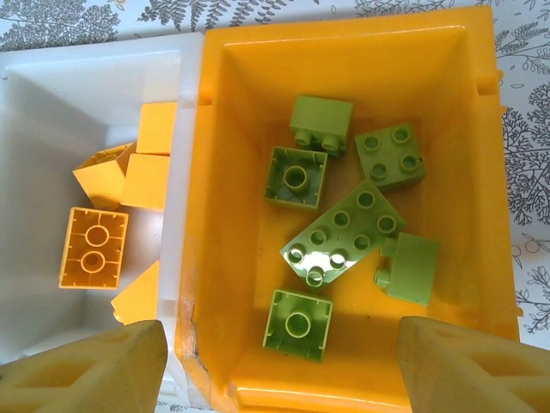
Let me know if the orange bin near (215, 215) or the white bin near (35, 112) is nearer to the fingertips.
orange bin
